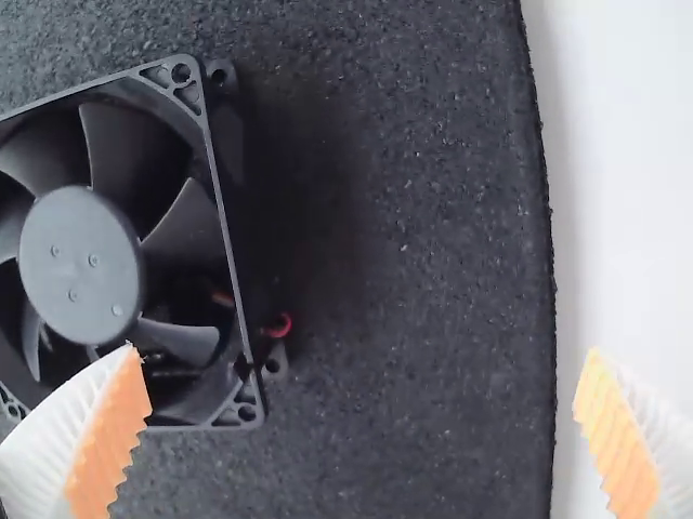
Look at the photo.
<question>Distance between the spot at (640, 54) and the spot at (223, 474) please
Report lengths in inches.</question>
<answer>7.4</answer>
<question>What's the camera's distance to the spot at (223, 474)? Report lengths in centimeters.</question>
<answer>19.0</answer>
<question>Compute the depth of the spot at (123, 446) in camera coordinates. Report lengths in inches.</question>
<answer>4.3</answer>
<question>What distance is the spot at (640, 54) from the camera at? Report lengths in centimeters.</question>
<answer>13.7</answer>
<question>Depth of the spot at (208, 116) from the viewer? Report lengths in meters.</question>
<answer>0.125</answer>
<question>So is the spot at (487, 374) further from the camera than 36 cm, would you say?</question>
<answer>no</answer>
